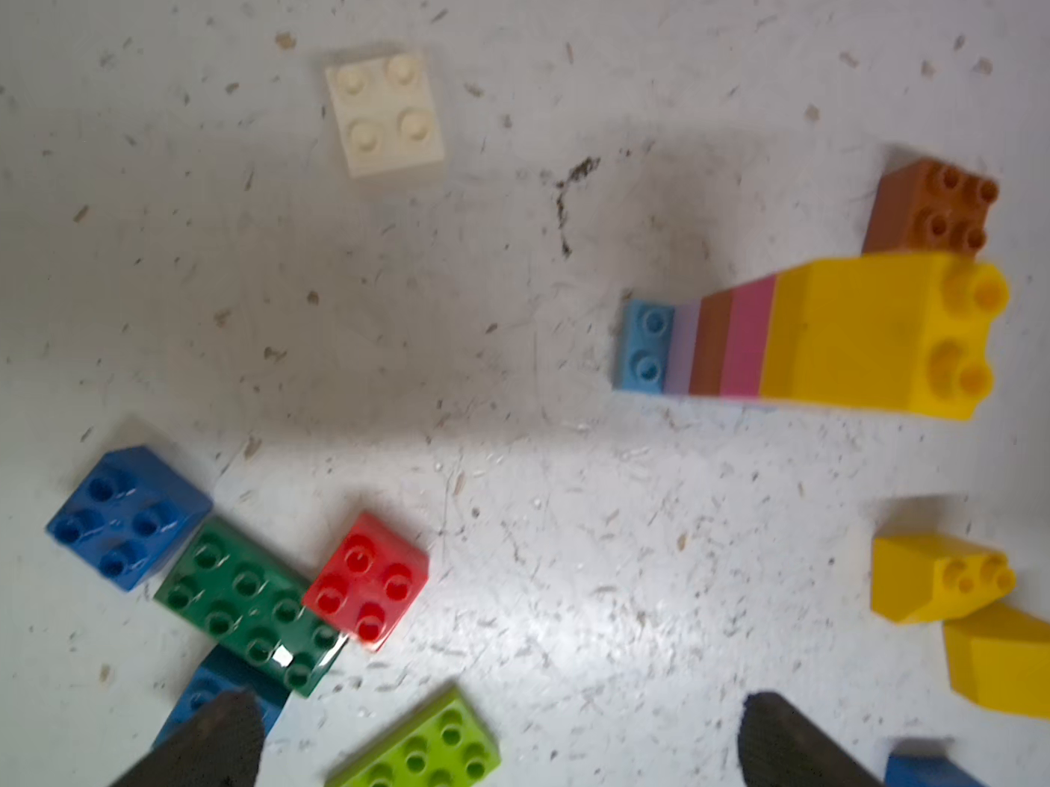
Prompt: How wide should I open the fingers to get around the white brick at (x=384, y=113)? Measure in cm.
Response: 3.2

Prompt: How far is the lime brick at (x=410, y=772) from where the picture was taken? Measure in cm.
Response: 18.4

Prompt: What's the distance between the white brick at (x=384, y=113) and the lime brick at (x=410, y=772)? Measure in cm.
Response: 21.3

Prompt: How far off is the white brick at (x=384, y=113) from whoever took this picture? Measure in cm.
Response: 15.7

